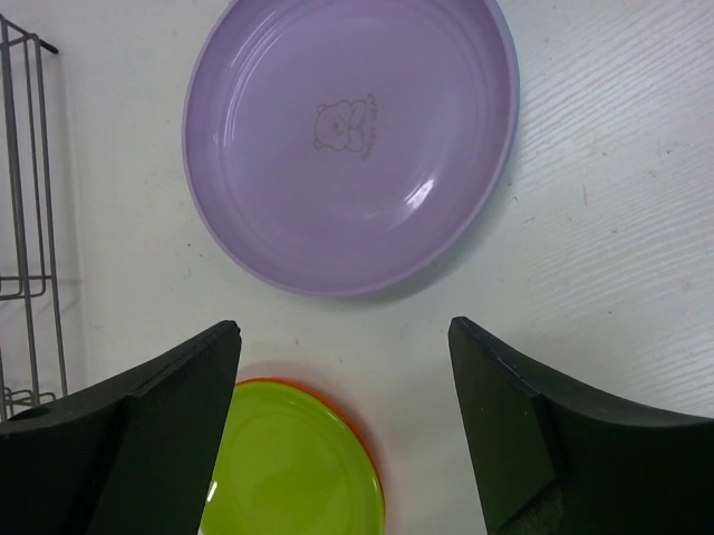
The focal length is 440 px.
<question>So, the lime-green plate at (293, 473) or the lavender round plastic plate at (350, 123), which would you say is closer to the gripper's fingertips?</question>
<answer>The lavender round plastic plate.</answer>
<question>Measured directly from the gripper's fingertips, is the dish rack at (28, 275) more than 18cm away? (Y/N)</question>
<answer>Y.</answer>
